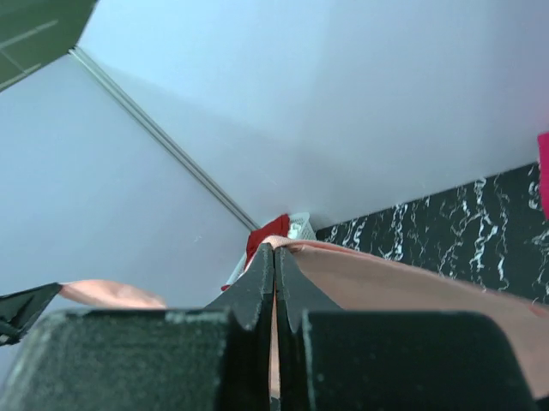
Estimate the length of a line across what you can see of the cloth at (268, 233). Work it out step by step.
Real size ≈ 18.8 cm
Edge pixels: (246, 251), (288, 218)
Apparent size = √((288 − 246)² + (251 − 218)²) = 53 px
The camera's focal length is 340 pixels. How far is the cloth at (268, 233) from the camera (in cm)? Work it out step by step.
Distance from the camera = focal length × real size / apparent size = 340 × 18.8 / 53 = 120.6 cm
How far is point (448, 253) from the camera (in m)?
0.742
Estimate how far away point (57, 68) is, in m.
0.948
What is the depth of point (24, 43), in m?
1.535
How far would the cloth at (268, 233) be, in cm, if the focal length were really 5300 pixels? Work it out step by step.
Distance from the camera = focal length × real size / apparent size = 5300 × 18.8 / 53 = 1880.0 cm
